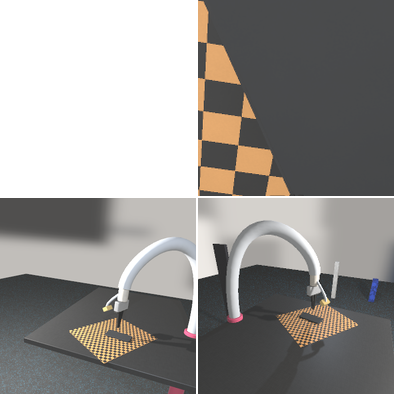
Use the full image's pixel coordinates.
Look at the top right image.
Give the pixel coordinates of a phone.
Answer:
[343, 70]

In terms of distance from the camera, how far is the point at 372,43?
0.446 feet

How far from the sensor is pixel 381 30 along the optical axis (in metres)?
0.133

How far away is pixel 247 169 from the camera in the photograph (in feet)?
0.588

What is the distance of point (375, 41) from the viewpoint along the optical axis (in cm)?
13.5

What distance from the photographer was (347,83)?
14.4 cm

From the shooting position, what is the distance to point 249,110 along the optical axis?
162mm
